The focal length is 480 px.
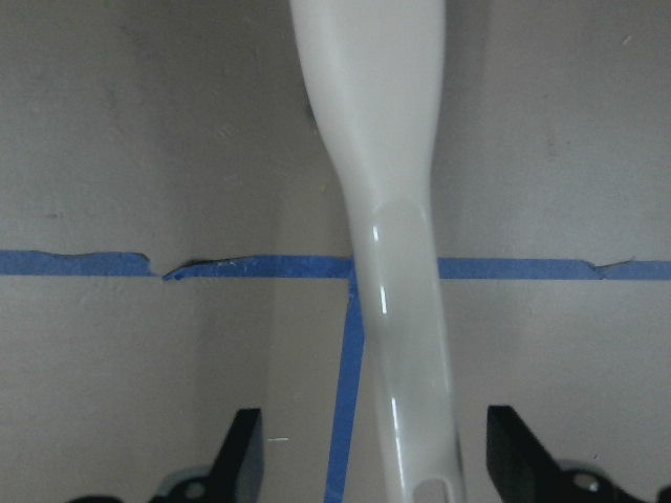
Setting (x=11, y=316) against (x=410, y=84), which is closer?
(x=410, y=84)

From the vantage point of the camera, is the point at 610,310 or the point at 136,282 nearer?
the point at 136,282

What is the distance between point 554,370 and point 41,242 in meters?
0.233

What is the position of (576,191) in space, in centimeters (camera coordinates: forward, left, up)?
(20.4, -9.9, 2.4)

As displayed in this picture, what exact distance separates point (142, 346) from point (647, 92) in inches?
8.97

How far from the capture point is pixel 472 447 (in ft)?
0.831

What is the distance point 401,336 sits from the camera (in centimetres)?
13.2

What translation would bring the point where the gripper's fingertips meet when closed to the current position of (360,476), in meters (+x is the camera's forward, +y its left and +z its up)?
(0.089, 0.001, -0.057)

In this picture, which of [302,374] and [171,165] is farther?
[302,374]

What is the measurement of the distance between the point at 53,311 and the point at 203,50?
0.115 meters

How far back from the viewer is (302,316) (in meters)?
0.206

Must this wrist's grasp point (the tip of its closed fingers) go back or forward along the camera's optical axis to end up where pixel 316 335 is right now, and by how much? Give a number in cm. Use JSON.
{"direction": "forward", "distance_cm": 5.1}

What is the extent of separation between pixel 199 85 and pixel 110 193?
5.0 centimetres

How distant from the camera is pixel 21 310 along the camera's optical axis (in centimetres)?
18.5

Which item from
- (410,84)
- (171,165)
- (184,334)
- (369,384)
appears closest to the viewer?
(410,84)

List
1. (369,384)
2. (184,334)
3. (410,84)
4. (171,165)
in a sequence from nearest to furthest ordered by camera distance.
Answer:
1. (410,84)
2. (171,165)
3. (184,334)
4. (369,384)

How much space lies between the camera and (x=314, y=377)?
21.9 cm

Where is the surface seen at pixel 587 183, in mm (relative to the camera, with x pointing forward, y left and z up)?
(203, -103, 27)

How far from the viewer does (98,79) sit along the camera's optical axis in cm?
15.9

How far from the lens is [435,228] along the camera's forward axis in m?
0.199

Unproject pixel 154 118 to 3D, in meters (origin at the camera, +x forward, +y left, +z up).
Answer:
(0.166, 0.064, 0.044)

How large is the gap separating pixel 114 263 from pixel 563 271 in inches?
7.46

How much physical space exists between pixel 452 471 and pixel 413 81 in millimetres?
108

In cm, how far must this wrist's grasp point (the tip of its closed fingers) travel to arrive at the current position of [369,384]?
6.7

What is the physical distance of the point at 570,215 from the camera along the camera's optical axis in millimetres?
208

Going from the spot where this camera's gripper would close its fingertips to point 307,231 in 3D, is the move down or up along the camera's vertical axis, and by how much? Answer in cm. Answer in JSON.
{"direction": "up", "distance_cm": 6.7}

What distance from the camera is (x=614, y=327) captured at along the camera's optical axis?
0.237 meters
